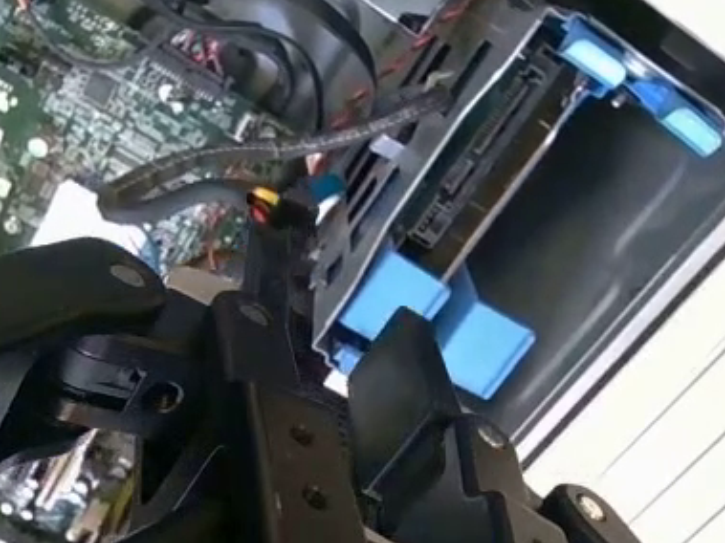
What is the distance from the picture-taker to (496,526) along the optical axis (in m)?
0.096

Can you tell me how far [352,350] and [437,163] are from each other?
59mm

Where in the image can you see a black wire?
(175, 197)

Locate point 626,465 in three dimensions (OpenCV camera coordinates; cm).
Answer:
(14.8, 11.0, 43.1)

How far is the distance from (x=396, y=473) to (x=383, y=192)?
0.449 feet

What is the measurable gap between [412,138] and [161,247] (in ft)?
0.499

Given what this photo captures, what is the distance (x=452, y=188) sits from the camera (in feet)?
0.691

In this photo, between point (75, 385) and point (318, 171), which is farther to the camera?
point (318, 171)

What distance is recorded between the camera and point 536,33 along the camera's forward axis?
19.9 centimetres

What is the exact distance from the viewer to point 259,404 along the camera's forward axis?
9.2 centimetres

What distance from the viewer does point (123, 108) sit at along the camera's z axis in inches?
12.95

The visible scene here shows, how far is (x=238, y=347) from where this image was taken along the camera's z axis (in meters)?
0.106

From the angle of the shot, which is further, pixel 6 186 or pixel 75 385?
pixel 6 186

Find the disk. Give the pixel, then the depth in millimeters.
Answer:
[471, 165], 208 millimeters

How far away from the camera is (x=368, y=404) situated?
0.145 meters

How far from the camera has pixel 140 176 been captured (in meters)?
0.198

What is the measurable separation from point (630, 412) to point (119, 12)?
1.062 feet

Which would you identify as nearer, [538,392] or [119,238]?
[538,392]

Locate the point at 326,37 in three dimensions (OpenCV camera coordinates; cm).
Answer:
(-1.6, -9.8, 32.7)
